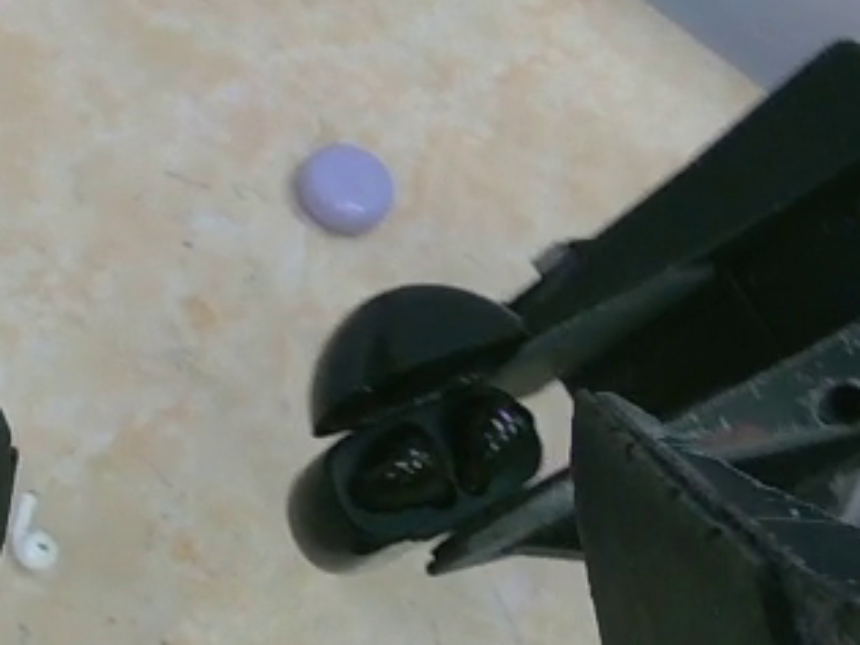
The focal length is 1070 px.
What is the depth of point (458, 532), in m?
0.187
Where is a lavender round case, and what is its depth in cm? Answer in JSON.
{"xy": [346, 191], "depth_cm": 53.5}
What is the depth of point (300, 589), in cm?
43.9
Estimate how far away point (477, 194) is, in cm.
58.8
